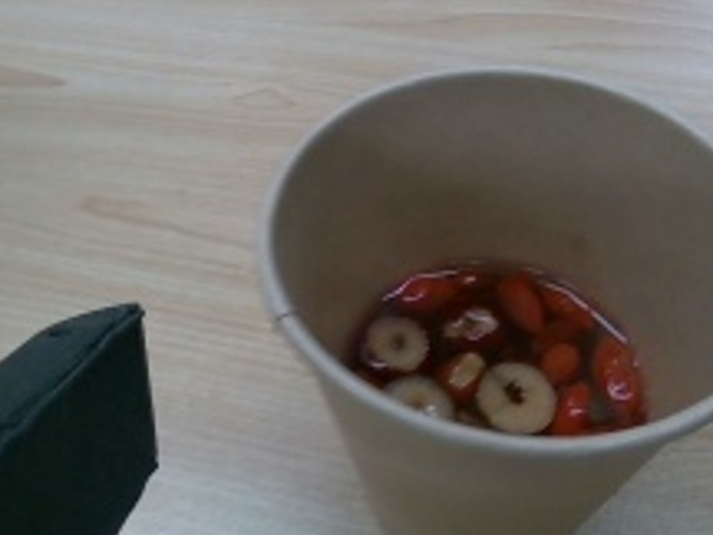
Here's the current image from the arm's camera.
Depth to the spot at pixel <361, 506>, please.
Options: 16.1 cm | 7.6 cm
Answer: 16.1 cm
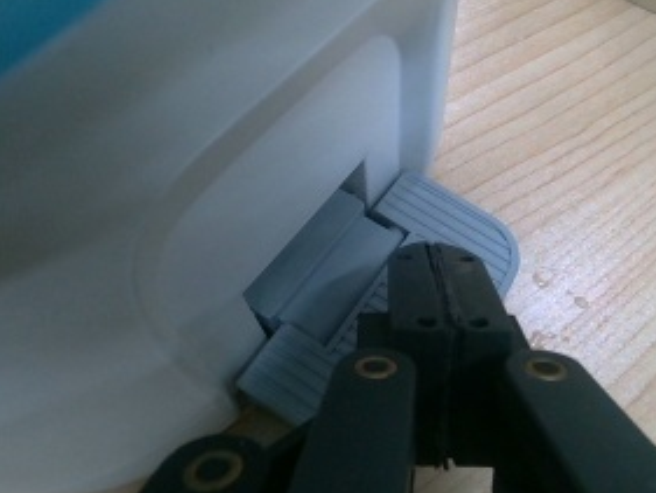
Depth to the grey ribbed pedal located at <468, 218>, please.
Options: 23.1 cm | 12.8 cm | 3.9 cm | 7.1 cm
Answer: 12.8 cm
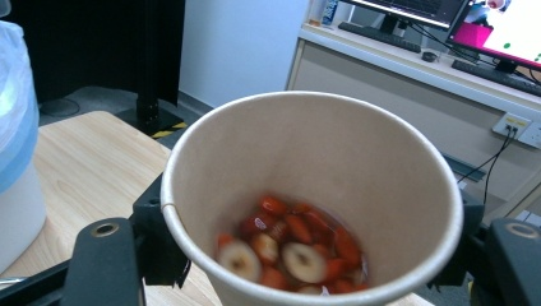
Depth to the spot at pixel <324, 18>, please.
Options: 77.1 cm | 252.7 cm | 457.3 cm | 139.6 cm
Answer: 139.6 cm
